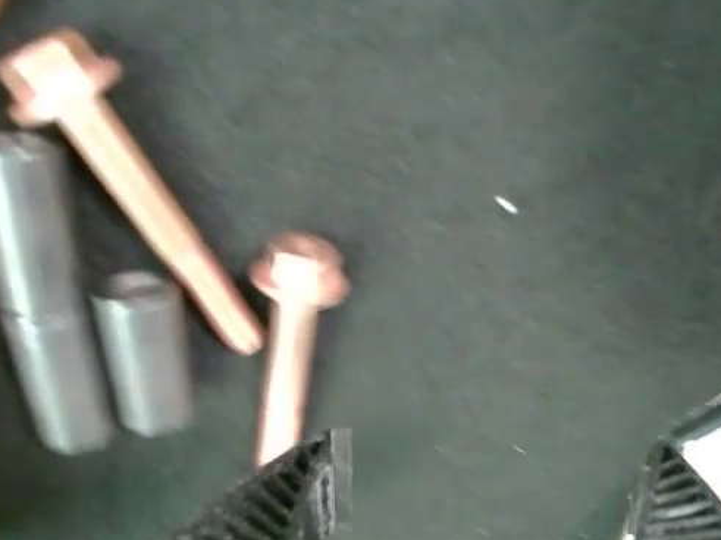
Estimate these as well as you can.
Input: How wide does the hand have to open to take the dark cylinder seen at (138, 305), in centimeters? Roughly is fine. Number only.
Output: 2
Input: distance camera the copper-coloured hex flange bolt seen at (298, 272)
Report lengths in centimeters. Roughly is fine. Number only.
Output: 16
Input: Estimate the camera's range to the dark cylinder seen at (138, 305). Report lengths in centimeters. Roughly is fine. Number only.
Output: 17
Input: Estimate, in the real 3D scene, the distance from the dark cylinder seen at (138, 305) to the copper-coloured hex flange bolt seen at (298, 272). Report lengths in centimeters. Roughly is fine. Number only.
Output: 4
